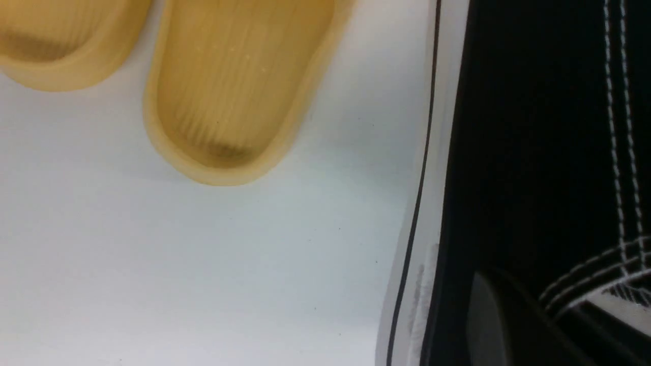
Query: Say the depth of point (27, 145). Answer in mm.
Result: 270
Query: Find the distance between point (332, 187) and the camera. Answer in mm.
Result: 269
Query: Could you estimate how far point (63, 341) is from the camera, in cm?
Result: 28.2
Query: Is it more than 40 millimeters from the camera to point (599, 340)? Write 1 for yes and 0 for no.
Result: 1
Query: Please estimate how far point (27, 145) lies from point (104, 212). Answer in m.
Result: 0.059
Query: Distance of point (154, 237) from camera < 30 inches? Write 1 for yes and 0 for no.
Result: 1
